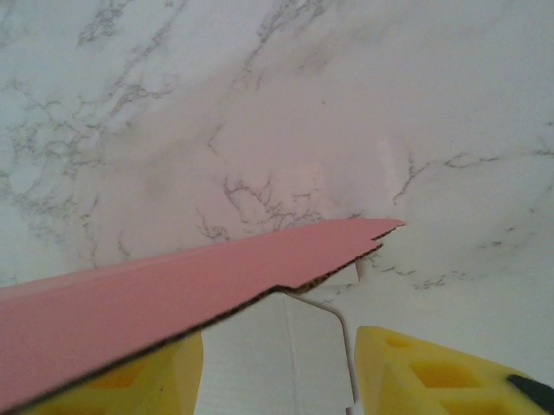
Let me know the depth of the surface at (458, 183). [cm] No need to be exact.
12
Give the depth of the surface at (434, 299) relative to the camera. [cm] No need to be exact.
12
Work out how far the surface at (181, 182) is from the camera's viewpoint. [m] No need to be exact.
0.20
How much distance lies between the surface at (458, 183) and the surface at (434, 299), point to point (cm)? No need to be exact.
4
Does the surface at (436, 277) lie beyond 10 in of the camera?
no
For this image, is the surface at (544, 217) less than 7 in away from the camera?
yes
